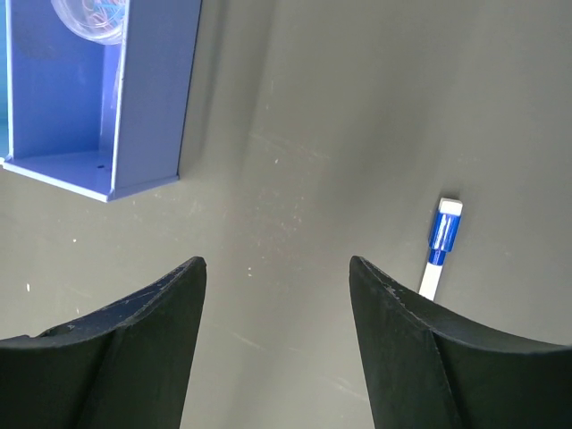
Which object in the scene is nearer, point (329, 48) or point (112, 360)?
point (112, 360)

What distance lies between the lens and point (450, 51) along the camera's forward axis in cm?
19.3

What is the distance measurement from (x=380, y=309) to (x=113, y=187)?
0.162m

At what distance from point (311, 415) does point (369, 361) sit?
200mm

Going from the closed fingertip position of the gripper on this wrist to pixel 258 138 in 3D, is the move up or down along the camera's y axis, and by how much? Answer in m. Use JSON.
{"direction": "up", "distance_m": 0.074}

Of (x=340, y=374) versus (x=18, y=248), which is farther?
(x=18, y=248)

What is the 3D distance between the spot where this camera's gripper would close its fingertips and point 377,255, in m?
0.107

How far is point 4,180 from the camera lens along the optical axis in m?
0.320

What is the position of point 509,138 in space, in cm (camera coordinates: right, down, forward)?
(12.6, -4.5, 19.5)

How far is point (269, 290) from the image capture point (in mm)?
265

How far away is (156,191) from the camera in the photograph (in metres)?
0.274

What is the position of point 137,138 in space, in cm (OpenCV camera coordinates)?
(-8.7, -4.6, 20.4)

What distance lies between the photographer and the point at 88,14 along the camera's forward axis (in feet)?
0.650

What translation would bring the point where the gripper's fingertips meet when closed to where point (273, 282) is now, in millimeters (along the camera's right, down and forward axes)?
(-5, 29, 113)

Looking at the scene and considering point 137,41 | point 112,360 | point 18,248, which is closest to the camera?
point 112,360

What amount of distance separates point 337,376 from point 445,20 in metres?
0.247

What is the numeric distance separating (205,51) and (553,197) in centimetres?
23.2

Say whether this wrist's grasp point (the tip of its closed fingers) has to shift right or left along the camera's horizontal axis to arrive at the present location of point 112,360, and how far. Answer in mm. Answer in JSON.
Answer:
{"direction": "left", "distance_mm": 30}

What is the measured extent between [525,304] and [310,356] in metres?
0.150

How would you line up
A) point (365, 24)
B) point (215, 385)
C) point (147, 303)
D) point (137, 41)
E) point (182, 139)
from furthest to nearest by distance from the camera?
1. point (215, 385)
2. point (182, 139)
3. point (365, 24)
4. point (137, 41)
5. point (147, 303)

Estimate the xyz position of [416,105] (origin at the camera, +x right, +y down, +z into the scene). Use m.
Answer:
(0.077, -0.066, 0.205)

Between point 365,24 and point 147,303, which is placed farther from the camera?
point 365,24

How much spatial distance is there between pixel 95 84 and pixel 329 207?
0.624 feet

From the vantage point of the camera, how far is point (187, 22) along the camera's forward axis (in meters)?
0.218

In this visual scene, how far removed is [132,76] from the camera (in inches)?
7.26

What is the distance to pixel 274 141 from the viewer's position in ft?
0.774

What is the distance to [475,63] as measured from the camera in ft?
0.627
